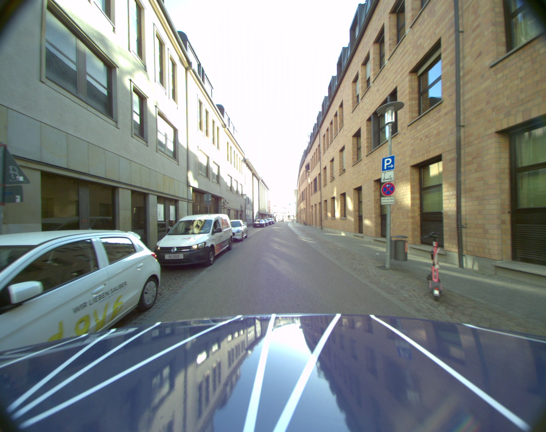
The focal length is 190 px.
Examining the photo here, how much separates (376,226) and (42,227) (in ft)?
42.1

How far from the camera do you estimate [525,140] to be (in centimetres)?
444

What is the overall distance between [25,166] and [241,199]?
25525mm

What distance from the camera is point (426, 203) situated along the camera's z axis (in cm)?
758

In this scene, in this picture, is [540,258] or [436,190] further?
[436,190]

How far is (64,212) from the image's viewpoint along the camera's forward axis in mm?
5280

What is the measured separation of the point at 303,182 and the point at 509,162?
3621 centimetres

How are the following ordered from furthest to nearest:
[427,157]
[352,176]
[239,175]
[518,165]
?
[239,175] > [352,176] > [427,157] > [518,165]

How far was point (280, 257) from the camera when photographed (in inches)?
317

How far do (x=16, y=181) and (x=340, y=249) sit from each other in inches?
432

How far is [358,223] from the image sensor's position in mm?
13611

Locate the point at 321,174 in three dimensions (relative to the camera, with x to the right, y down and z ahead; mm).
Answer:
(5760, -5340, 23421)

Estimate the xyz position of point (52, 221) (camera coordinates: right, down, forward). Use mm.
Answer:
(-5778, 86, 5009)

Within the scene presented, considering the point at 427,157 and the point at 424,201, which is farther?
the point at 424,201

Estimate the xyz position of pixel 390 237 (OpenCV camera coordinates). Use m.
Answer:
(5.59, 0.91, 9.22)

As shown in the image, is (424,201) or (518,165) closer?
(518,165)

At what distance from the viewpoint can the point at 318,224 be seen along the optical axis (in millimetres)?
26002

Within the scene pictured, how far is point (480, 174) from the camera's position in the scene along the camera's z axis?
5.00 metres

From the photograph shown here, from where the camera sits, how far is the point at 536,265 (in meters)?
4.31

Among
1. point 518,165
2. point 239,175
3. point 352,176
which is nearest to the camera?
point 518,165

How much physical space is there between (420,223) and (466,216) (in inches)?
89.7

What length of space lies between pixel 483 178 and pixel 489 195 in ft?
1.53

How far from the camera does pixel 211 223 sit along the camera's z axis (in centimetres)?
738
